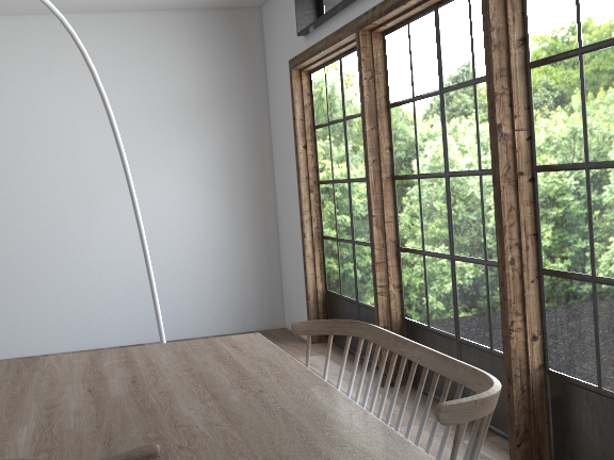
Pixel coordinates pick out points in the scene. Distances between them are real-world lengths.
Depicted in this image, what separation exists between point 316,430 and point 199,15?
258 inches

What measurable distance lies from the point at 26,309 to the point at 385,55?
13.0 ft

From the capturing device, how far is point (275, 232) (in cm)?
835

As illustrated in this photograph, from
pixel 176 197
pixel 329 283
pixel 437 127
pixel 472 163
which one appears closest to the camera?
pixel 472 163

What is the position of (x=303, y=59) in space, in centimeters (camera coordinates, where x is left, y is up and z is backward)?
(3, 127, -699)

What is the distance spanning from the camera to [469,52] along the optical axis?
14.8 feet

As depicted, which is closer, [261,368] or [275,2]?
[261,368]

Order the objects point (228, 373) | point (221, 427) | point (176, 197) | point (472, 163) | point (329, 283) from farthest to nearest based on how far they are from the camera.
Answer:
point (176, 197) → point (329, 283) → point (472, 163) → point (228, 373) → point (221, 427)

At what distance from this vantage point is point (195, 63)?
8.13 m

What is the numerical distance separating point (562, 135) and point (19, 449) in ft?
8.19

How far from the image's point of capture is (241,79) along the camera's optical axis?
27.0 feet

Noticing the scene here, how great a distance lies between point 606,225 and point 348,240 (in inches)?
132

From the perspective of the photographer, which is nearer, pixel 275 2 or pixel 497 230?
pixel 497 230

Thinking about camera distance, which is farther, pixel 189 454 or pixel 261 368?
pixel 261 368

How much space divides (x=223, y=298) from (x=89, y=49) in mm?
2426

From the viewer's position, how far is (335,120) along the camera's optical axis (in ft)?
22.4

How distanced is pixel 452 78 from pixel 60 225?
14.1 feet

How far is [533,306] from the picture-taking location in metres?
4.02

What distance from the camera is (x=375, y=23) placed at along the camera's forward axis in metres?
5.45

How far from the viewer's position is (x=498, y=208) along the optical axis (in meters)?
4.02

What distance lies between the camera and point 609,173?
345cm

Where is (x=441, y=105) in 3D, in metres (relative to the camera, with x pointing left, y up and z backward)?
(-0.70, 0.64, -4.90)

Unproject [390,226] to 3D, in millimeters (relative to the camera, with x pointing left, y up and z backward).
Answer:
(-506, 23, -5724)
